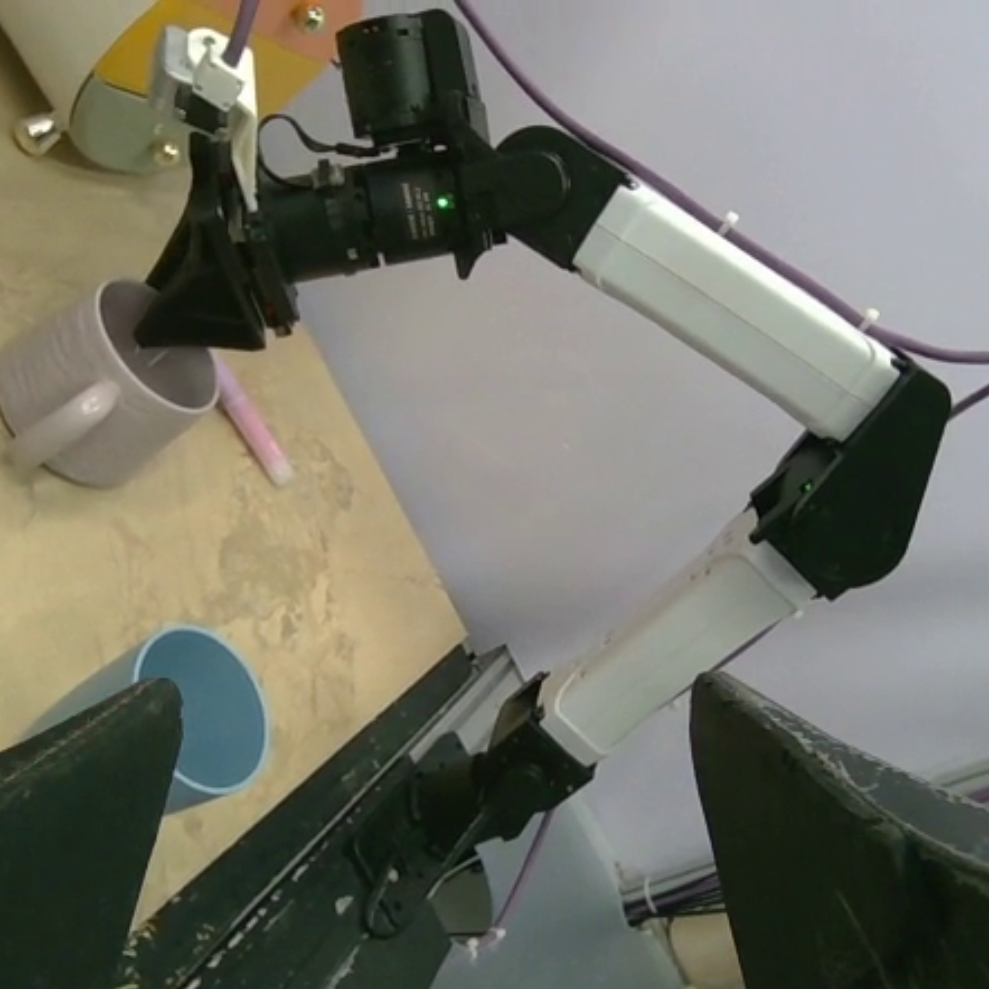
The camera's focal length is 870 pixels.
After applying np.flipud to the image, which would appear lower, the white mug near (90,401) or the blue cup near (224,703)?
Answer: The white mug
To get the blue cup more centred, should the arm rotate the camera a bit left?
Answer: Yes
